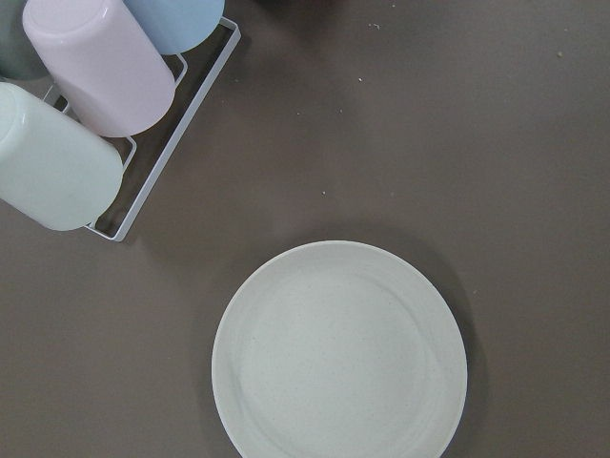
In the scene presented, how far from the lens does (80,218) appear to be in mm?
309

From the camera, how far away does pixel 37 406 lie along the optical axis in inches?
15.15

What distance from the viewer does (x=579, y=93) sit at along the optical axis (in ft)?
1.306

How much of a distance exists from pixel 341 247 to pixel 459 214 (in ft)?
0.362

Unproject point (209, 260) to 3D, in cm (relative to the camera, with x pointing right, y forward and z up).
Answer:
(-8.6, 39.7, -2.6)

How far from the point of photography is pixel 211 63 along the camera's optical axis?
424 millimetres

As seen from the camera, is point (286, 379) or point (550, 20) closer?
point (286, 379)

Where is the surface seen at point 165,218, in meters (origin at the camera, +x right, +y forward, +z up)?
(-0.128, 0.405, 0.012)

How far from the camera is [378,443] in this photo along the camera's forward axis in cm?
35.9

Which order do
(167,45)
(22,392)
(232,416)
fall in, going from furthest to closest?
1. (22,392)
2. (232,416)
3. (167,45)

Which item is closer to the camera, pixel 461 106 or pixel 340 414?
pixel 340 414

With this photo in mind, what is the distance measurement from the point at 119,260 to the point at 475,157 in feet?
1.090

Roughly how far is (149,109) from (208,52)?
0.137 metres

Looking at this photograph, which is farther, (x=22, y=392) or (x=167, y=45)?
(x=22, y=392)

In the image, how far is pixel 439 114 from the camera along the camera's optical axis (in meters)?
0.404

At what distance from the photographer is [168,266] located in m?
0.398

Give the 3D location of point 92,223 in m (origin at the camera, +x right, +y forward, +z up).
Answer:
(-0.190, 0.396, 0.007)

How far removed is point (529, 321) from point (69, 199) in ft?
1.198

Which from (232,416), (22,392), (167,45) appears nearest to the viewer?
(167,45)

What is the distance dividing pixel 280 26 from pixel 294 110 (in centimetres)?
8.7

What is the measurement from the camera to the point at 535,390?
361 millimetres

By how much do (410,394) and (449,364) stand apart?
4.1cm

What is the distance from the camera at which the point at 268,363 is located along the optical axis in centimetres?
37.5
